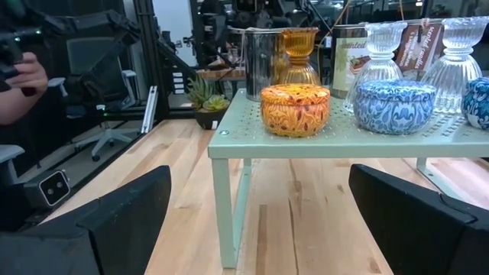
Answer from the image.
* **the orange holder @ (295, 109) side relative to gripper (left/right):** right
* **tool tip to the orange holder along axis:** 3.8 inches
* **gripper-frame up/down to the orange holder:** up 0.3 inches
